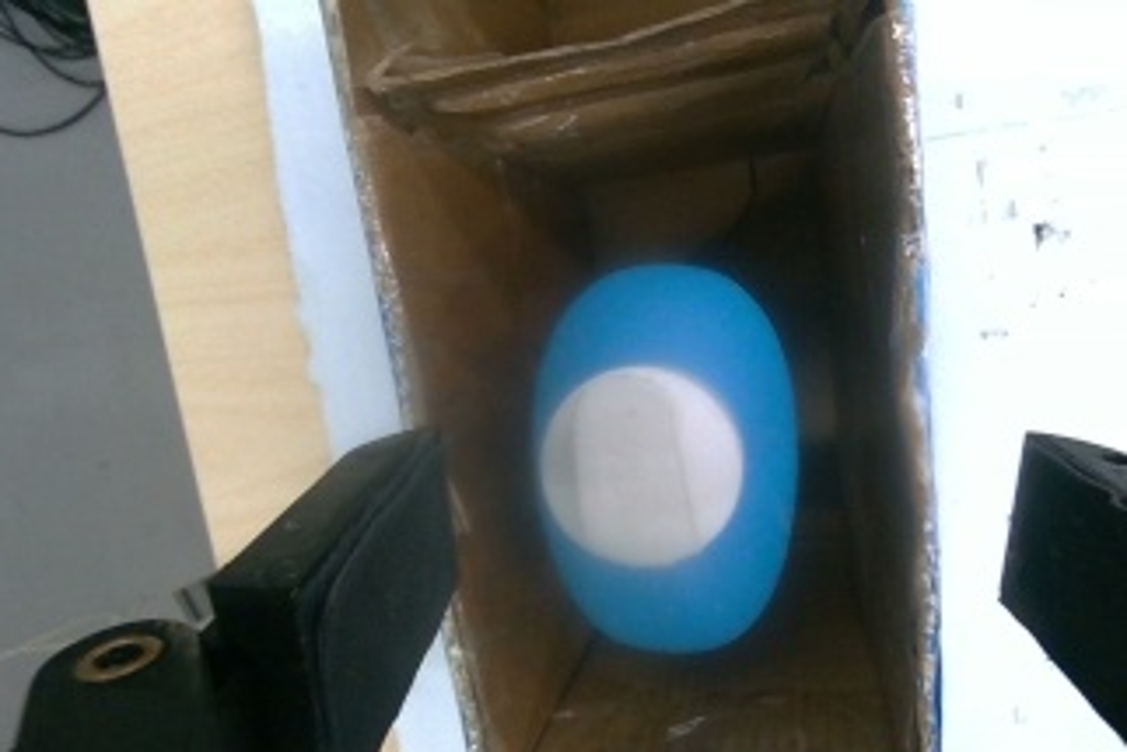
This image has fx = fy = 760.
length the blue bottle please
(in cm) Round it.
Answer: 7cm
